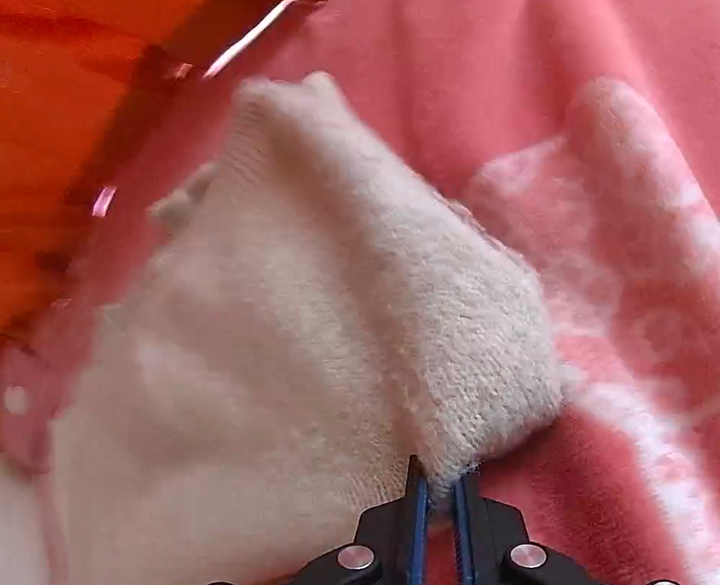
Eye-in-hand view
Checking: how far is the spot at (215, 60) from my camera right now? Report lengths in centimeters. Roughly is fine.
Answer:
43
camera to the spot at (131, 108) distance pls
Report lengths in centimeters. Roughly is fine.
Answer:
45
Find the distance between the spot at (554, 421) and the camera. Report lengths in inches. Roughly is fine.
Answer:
4
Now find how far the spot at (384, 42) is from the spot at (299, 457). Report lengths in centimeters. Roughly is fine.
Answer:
25
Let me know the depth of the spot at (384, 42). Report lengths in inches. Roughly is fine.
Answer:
10
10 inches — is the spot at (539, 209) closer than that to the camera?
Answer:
Yes.
